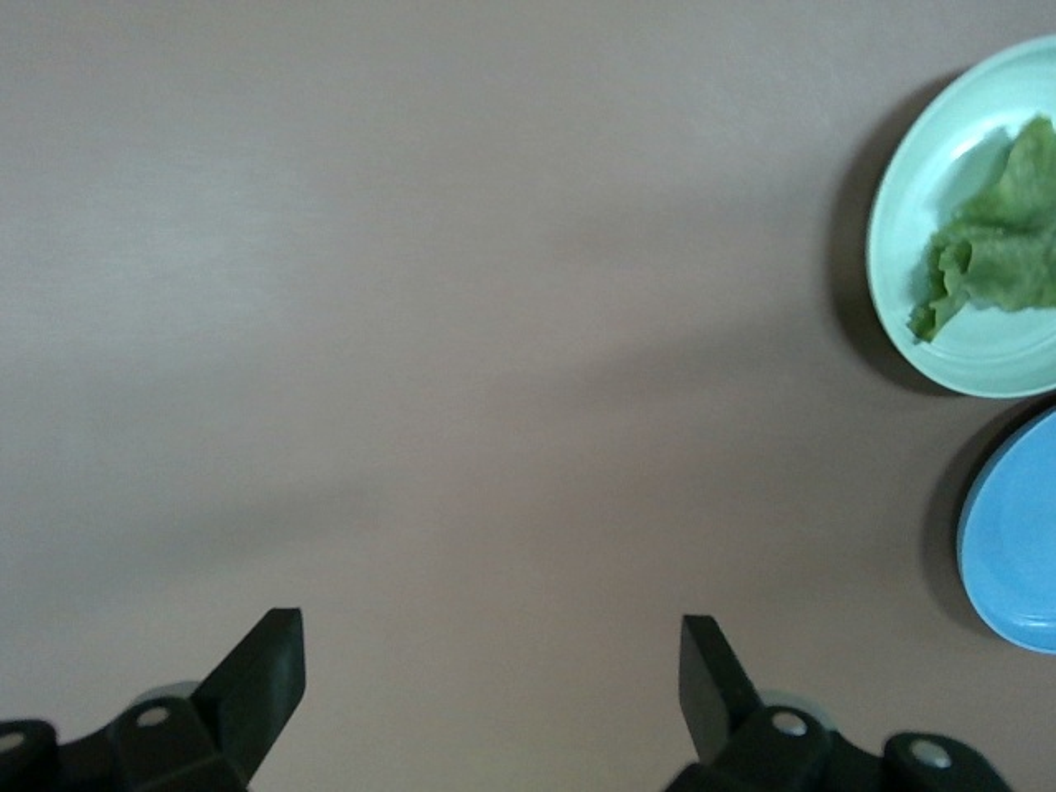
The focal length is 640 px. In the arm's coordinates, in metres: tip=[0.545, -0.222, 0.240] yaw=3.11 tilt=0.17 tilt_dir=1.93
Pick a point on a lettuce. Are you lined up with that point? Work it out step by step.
Lettuce: at (992, 256)
Where the gripper would land: (491, 412)
Error right in the image: about 0.293 m
Error up in the image: about 0.089 m
Image right, in the arm's axes = (cos(yaw), sin(yaw)) = (cos(3.11), sin(3.11)) = (-1.000, 0.032)
Image up, in the arm's axes = (-sin(yaw), cos(yaw)) = (-0.032, -1.000)
Move = error right * image right + error up * image up = 0.293 * (-1.000, 0.032) + 0.089 * (-0.032, -1.000) = (-0.296, -0.080) m
Target = tip + move = (0.545, -0.222) + (-0.296, -0.080) = (0.249, -0.302) m
Distance to move = sqrt((-0.296)^2 + (-0.080)^2) = 0.307 m
Lined up (within 0.02 m)? 0.307 >= 0.02, so no
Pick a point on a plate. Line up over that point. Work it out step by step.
Plate: at (1007, 532)
Where the gripper would land: (491, 412)
Error right in the image: about 0.352 m
Error up in the image: about -0.098 m
Image right, in the arm's axes = (cos(yaw), sin(yaw)) = (cos(3.11), sin(3.11)) = (-1.000, 0.032)
Image up, in the arm's axes = (-sin(yaw), cos(yaw)) = (-0.032, -1.000)
Move = error right * image right + error up * image up = 0.352 * (-1.000, 0.032) + (-0.098) * (-0.032, -1.000) = (-0.349, 0.109) m
Target = tip + move = (0.545, -0.222) + (-0.349, 0.109) = (0.196, -0.113) m
Distance to move = sqrt((-0.349)^2 + 0.109^2) = 0.366 m
Lined up to begin with (within 0.02 m)? 0.366 >= 0.02, so no
